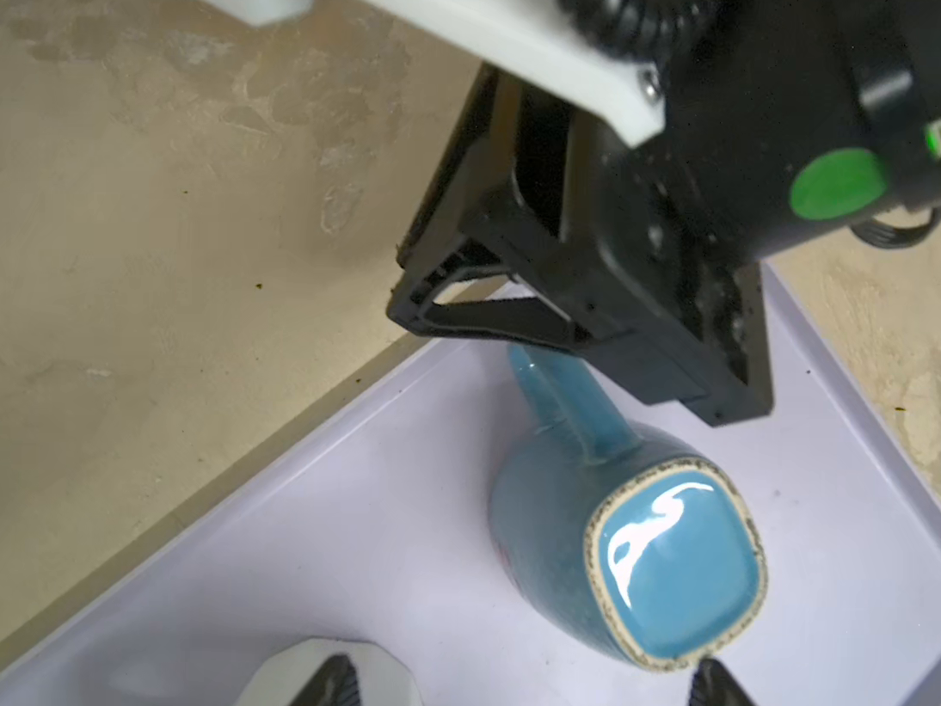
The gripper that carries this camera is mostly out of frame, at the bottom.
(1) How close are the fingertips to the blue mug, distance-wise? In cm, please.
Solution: ~6.0 cm
